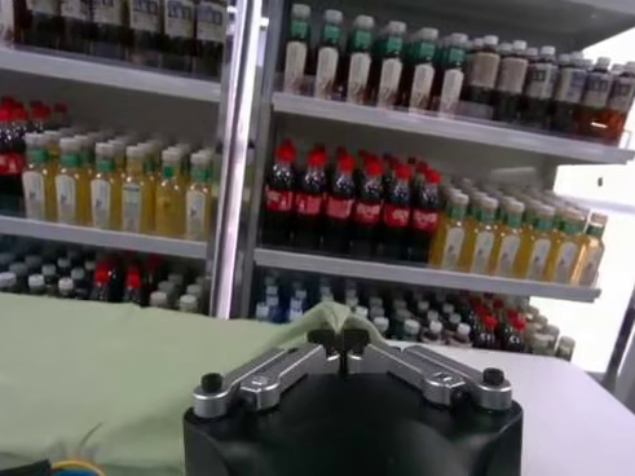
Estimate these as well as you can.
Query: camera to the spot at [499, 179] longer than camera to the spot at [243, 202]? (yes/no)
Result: Yes
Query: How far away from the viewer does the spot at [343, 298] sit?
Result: 1.165 m
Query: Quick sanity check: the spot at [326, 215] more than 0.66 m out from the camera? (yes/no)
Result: Yes
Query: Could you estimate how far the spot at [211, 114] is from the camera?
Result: 1.295 m
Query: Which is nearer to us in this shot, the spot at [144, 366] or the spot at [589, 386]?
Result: The spot at [144, 366]
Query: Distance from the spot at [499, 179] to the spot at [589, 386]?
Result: 1.005 m
